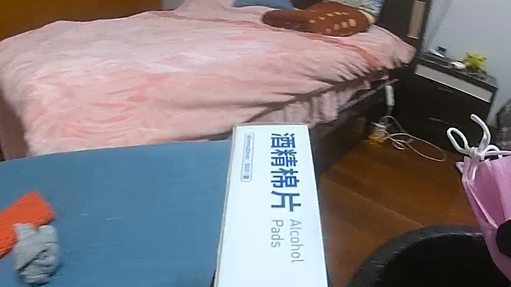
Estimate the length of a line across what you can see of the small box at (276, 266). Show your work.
Physical size ≈ 3.0 cm
Edge pixels: (217, 266), (325, 266)
Apparent size = 325 - 217 = 108 px
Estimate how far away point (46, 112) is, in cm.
50.0
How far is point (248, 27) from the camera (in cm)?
135.9
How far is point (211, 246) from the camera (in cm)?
31.0
